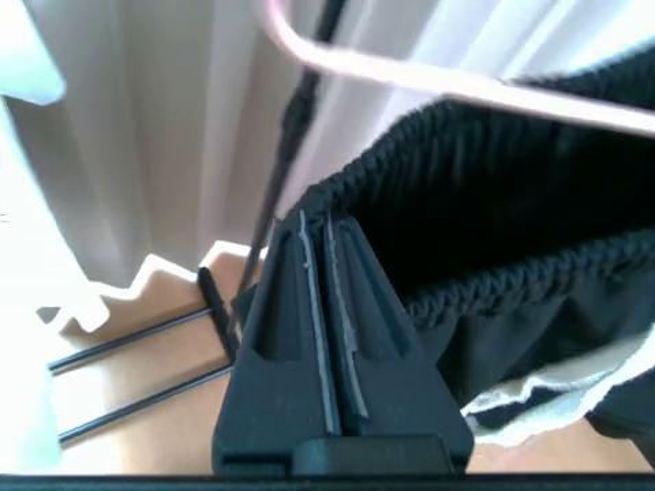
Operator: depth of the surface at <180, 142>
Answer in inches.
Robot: About 29.6 inches
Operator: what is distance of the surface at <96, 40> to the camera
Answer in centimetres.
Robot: About 52.8 centimetres
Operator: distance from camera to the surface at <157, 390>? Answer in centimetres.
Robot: About 101.7 centimetres
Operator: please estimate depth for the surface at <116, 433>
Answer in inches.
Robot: About 37.4 inches
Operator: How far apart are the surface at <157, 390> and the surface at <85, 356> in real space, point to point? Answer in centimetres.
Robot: About 19.3 centimetres
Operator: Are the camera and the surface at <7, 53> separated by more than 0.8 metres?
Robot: No
